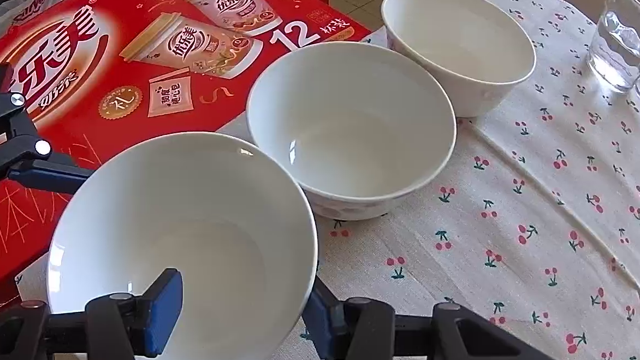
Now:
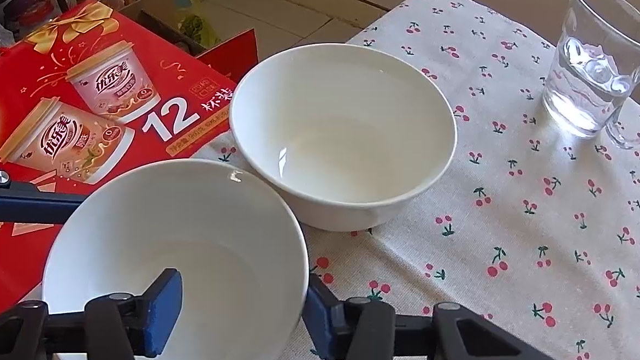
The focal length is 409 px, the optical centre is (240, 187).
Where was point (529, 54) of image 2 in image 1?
[576, 26]
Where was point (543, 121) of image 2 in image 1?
[586, 74]
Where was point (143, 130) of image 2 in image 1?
[271, 43]
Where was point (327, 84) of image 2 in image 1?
[439, 16]
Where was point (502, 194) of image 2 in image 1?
[559, 116]
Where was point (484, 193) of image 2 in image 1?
[547, 113]
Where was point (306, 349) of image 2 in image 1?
[434, 198]
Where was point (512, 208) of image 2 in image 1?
[567, 127]
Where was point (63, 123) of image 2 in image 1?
[189, 34]
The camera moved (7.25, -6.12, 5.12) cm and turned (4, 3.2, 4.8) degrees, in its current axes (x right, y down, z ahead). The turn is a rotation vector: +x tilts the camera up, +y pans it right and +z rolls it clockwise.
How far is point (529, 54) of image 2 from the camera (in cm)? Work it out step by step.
Same point in image 1: (576, 26)
Lens distortion: too large to triangulate
Depth ≈ 27.9 cm
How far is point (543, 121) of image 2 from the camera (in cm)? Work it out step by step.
Same point in image 1: (586, 74)
Lens distortion: too large to triangulate
Depth ≈ 23.7 cm
